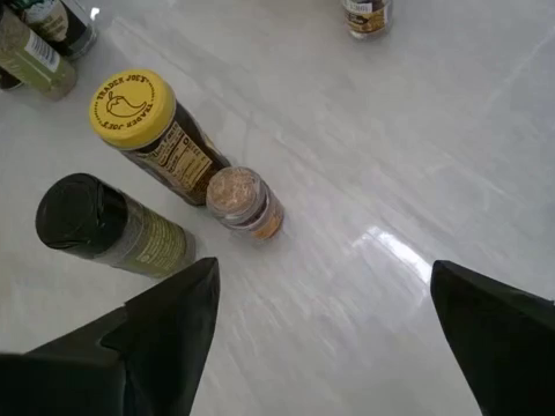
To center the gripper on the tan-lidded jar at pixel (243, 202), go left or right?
That's left.
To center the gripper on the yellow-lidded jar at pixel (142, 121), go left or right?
That's left.
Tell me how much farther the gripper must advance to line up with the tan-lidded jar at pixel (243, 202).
It's 123 millimeters.
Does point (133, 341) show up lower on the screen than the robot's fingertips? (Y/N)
Y.
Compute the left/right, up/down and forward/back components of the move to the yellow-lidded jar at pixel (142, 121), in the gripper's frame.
Move the gripper 97 millimeters to the left, 28 millimeters up and 120 millimeters forward.
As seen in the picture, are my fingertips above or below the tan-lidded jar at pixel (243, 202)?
In the picture, the fingertips are below the tan-lidded jar at pixel (243, 202).
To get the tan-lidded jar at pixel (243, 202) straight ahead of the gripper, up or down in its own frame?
In the tool frame, pointing straight at the tan-lidded jar at pixel (243, 202) requires the gripper to move down.
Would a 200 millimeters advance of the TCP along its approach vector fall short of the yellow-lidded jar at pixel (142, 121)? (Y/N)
N
